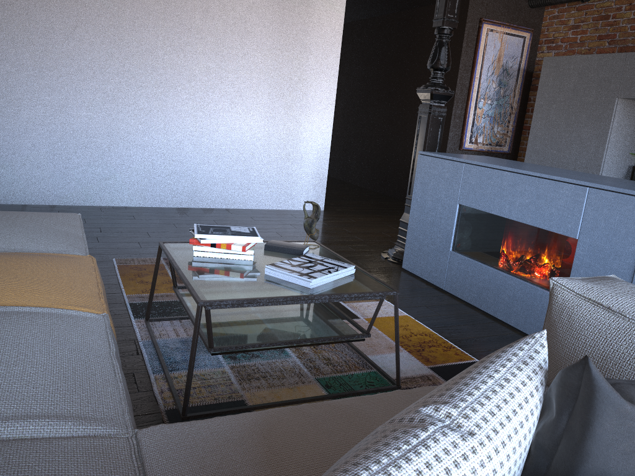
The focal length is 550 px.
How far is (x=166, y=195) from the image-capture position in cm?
520

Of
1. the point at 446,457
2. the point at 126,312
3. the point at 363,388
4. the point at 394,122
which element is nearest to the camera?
the point at 446,457

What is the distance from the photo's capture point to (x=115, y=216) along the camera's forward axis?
4618mm

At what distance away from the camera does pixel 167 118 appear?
5028 millimetres

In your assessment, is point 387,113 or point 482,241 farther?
point 387,113

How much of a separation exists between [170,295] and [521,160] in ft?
17.4

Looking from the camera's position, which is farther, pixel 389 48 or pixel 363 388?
pixel 389 48

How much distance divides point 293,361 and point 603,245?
148 centimetres

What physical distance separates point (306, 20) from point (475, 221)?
309 cm

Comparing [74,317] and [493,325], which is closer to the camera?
[74,317]

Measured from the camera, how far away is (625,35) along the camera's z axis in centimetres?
558

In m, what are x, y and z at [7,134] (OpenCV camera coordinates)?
(-2.56, -0.88, 4.54)

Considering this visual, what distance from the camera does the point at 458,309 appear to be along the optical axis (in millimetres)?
3189

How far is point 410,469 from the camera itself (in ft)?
1.81

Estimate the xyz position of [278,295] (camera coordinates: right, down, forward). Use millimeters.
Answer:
(-133, 184, 1882)

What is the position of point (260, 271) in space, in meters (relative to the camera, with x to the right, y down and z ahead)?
(-0.22, 0.12, 2.13)

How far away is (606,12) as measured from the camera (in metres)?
5.77

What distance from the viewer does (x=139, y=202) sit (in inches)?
201

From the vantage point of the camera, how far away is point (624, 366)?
4.17ft

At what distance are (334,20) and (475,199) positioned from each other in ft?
10.0

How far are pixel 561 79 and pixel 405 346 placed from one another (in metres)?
4.08

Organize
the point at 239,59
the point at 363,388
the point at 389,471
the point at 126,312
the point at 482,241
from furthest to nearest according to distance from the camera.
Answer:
the point at 239,59, the point at 482,241, the point at 126,312, the point at 363,388, the point at 389,471

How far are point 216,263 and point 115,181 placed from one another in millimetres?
3206
